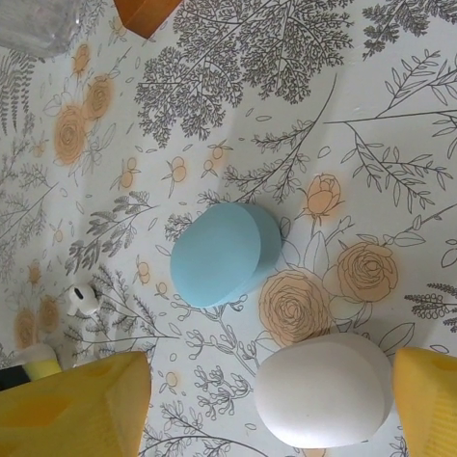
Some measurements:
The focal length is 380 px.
**Question:** If the wrist turned the camera away from the white pebble case @ (322, 389), would it be turning left or right?
[a] right
[b] left
**Answer:** [b] left

**Question:** Sliding the camera sideways to centre the white pebble case @ (322, 389), which way should it move, right or left?
[a] right
[b] left
**Answer:** [a] right

